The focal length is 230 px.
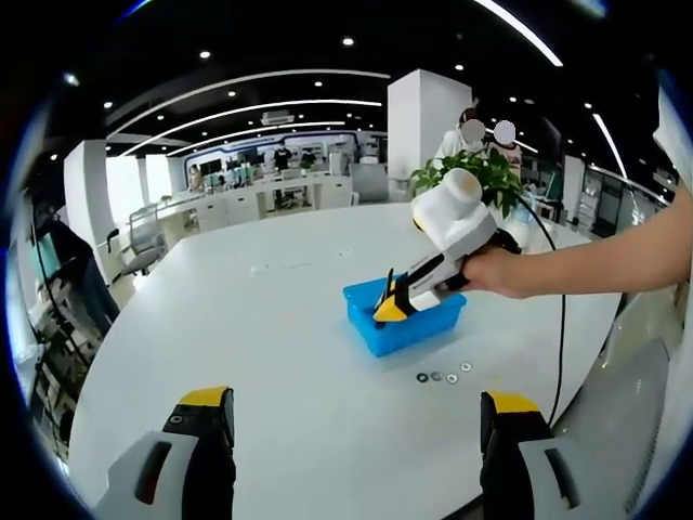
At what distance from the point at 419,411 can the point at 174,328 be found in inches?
18.29

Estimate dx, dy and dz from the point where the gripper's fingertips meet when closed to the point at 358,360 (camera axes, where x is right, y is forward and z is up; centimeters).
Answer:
(-0.3, 19.4, -5.3)

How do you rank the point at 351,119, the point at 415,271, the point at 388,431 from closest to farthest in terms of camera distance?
the point at 388,431 < the point at 415,271 < the point at 351,119

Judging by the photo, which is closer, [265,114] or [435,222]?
[435,222]

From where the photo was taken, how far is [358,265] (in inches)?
21.98

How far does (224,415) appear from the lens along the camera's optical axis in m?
0.069

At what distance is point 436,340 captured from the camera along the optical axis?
0.335 metres

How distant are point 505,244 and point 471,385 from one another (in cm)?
18.6

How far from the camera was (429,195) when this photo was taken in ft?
0.688

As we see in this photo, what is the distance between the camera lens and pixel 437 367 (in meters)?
0.289

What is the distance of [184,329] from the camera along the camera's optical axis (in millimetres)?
346

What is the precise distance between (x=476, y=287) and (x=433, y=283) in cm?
5.2

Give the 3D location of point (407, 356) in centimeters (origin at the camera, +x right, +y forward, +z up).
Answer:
(7.0, 31.1, -10.9)

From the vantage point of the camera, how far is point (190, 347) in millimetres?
310

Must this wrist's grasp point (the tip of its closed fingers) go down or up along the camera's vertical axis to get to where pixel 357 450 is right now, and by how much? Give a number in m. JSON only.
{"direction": "down", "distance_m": 0.121}

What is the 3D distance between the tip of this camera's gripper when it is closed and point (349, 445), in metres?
0.146

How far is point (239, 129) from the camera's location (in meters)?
4.112

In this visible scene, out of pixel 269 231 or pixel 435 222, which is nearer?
pixel 435 222

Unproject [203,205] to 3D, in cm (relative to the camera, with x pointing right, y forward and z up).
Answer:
(-176.1, 203.9, 85.6)

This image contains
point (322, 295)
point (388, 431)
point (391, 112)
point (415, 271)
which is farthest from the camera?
point (391, 112)

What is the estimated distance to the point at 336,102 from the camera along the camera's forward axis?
382.5cm

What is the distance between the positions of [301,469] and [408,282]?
25.2cm

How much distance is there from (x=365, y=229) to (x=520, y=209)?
58.4 centimetres

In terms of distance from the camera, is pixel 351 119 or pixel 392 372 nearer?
pixel 392 372

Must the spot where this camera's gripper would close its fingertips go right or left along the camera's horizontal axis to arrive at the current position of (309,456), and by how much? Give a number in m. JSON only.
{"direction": "left", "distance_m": 0.056}

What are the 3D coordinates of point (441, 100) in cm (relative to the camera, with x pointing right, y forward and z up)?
(120.7, 240.8, 265.3)

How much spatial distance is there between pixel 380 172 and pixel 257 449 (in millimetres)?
2865
